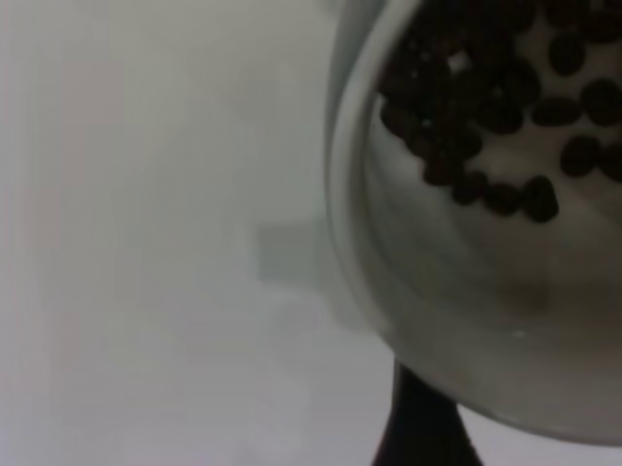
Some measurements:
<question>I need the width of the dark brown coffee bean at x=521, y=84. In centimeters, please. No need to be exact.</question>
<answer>Side to side, the width of the dark brown coffee bean at x=521, y=84 is about 1 cm.</answer>
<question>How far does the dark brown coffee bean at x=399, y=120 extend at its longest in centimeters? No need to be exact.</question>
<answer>Measured along its longest side, the dark brown coffee bean at x=399, y=120 is about 1 cm.</answer>
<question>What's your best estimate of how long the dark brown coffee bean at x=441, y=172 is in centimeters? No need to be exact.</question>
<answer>The true length of the dark brown coffee bean at x=441, y=172, not its pixel size, is 1 cm.</answer>
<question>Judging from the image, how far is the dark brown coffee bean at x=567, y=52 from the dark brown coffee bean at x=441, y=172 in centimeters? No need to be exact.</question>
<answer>Straight-line distance, the dark brown coffee bean at x=567, y=52 to the dark brown coffee bean at x=441, y=172: 4 cm.</answer>
